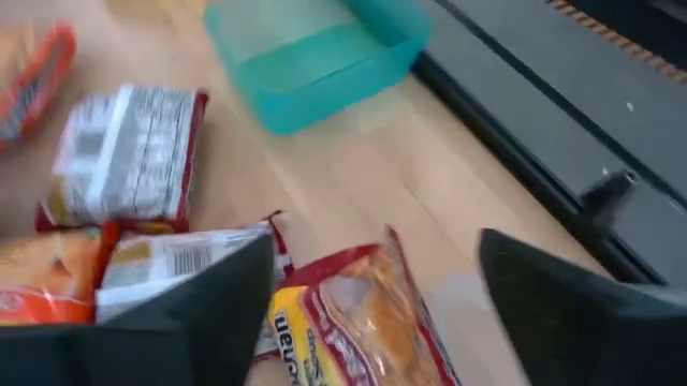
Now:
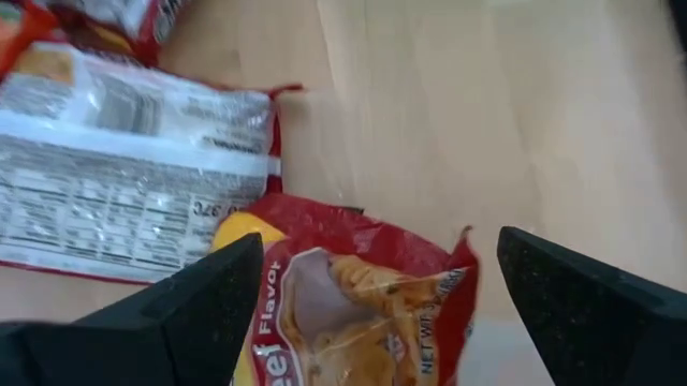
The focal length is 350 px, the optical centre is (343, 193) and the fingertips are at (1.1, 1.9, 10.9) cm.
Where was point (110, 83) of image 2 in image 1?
[176, 247]
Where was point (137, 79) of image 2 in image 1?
[193, 239]
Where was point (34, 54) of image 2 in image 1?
[120, 248]
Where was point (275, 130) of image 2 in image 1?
[278, 238]
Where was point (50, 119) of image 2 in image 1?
[144, 283]
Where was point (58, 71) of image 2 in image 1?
[140, 253]
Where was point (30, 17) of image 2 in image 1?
[104, 232]
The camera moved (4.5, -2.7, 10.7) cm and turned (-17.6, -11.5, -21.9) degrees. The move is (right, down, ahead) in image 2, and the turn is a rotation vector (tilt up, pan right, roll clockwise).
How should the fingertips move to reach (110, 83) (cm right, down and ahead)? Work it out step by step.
In image 1: (176, 247)
Lens distortion: small
With the camera's turn undone = (176, 247) rotated by (17.6, 11.5, 21.9) degrees = (264, 90)
Disparity in x = 264 - 110 = 154 px
Pixels from centre = 264 - 343 = -79 px
Depth = (focal length · move right - pixels from centre · move ahead) / disparity = (350 · 4.5 - (-79) · 10.7) / 154 = (1575 - (-845.3)) / 154 = 2420.3 / 154 = 15.7 cm
Right of the camera ≈ -10.6 cm
Down from the camera ≈ -5.0 cm
Offset = (right, down, depth) - fingertips = (-10.6, -5.0, 15.7) - (1.1, 1.9, 10.9) = (-11.7, -6.9, 4.8) cm
Between the fingers? no
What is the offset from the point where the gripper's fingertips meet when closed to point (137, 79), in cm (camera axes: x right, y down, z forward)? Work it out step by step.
In image 1: (193, 239)
Lens distortion: small
With the camera's turn undone = (193, 239) rotated by (17.6, 11.5, 21.9) degrees = (281, 89)
Disparity in x = 281 - 137 = 144 px
Pixels from centre = 281 - 343 = -62 px
Depth = (focal length · move right - pixels from centre · move ahead) / disparity = (350 · 4.5 - (-62) · 10.7) / 144 = (1575 - (-663.4)) / 144 = 2238.4 / 144 = 15.5 cm
Right of the camera = (x - centre x) · depth / focal length = (137 - 343) · 15.5 / 350 = -9.1 cm
Down from the camera = (y - centre y) · depth / focal length = (79 - 193) · 15.5 / 350 = -5.0 cm
Offset = (right, down, depth) - fingertips = (-9.1, -5.0, 15.5) - (1.1, 1.9, 10.9) = (-10.2, -6.9, 4.6) cm
Between the fingers? no
